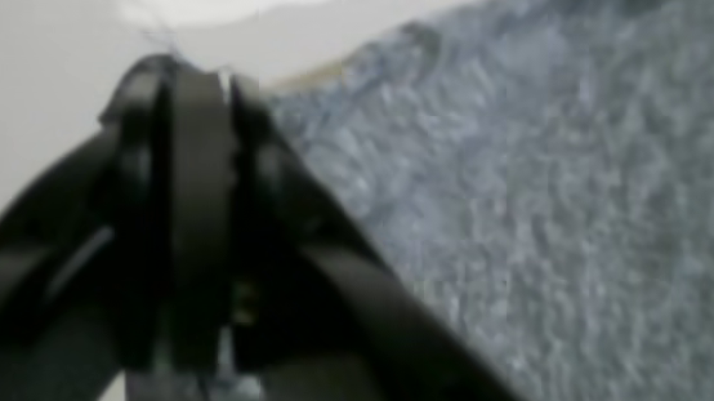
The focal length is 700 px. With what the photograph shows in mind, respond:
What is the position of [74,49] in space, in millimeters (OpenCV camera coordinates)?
(-71, -38, 166)

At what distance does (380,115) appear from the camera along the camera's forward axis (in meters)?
0.184

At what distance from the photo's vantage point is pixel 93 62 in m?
0.167

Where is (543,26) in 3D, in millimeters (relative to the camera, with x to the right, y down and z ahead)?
(47, -46, 199)

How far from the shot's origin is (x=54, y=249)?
3.04 inches

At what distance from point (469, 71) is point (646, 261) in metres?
0.069

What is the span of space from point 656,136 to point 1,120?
0.570 feet

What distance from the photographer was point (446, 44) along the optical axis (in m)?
0.191

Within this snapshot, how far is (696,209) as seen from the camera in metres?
0.212

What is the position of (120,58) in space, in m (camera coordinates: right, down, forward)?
(-0.060, -0.036, 0.169)

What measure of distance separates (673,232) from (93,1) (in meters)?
0.164

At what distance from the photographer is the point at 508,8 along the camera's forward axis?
0.195m

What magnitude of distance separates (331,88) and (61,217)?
108 millimetres

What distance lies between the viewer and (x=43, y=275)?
73 mm

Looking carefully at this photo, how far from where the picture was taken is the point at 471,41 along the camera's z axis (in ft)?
0.632

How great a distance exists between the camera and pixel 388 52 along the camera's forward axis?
18.6 centimetres

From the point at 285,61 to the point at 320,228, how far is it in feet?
0.330
